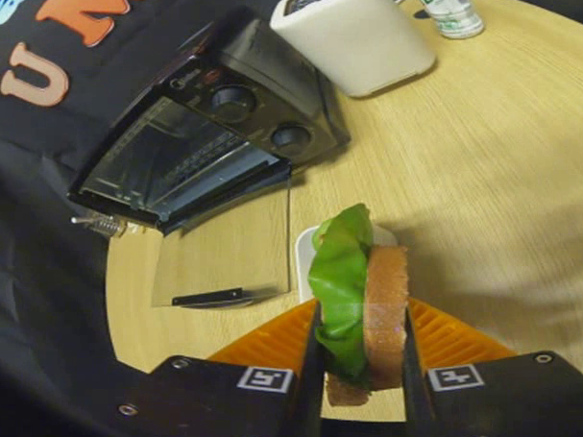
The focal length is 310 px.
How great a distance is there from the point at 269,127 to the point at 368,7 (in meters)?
0.162

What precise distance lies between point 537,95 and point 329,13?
0.209m

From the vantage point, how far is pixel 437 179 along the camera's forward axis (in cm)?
23.7

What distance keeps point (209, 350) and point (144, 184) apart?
30.6 cm

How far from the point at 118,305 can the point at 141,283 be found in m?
0.175

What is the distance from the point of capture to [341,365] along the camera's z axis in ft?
0.352

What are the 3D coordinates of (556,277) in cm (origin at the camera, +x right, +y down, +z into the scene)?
(17.6, 5.2, 15.6)

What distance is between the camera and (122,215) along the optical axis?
1.479ft

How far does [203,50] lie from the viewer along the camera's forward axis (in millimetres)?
196

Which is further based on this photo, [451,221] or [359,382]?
[451,221]

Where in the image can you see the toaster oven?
(199,123)

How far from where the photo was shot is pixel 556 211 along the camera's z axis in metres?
0.163

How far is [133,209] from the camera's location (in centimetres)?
46.1

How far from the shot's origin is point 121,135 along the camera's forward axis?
28.3 cm

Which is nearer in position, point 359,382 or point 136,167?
point 359,382

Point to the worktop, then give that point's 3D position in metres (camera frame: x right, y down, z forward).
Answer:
(554, 154), at (0.194, -0.053, 0.170)

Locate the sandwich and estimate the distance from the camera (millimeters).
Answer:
(362, 296), 110 millimeters

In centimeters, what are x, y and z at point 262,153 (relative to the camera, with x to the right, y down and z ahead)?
(-3.5, -8.4, 35.3)

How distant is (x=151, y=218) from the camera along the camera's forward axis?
19.07 inches

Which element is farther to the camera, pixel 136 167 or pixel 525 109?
pixel 136 167
